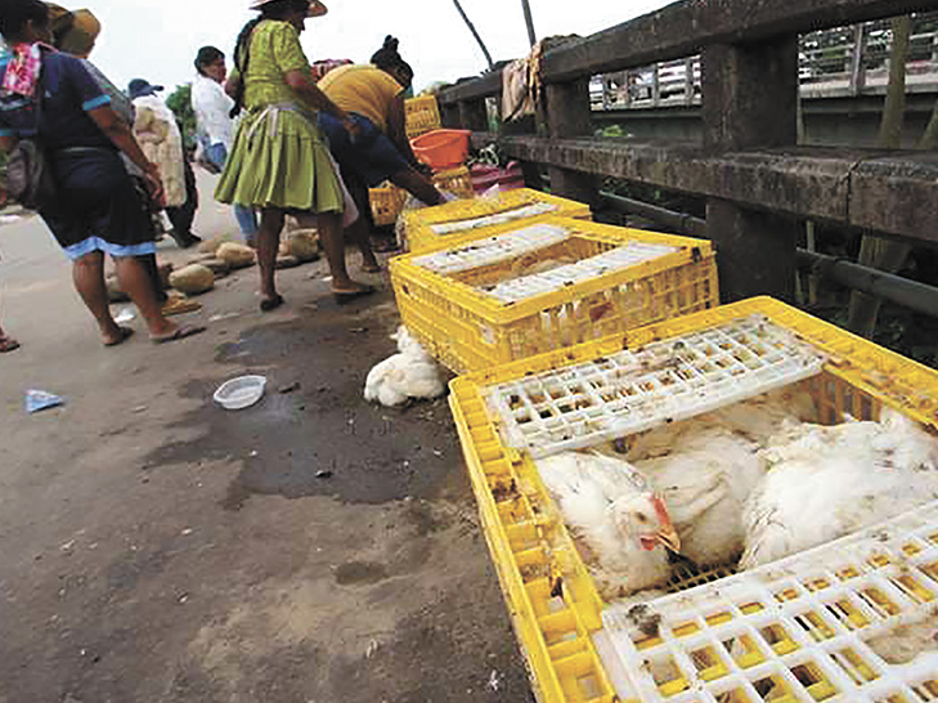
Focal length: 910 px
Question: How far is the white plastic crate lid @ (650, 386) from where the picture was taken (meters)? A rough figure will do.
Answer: 1.6 m

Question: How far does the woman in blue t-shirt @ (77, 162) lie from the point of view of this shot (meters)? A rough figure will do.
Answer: 3.4 m

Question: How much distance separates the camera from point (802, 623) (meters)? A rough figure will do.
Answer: 1.0 m

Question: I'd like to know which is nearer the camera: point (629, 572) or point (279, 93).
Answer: point (629, 572)

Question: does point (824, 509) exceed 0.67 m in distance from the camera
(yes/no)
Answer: yes

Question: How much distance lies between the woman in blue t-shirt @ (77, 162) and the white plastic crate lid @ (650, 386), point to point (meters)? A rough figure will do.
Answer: 2.8 m

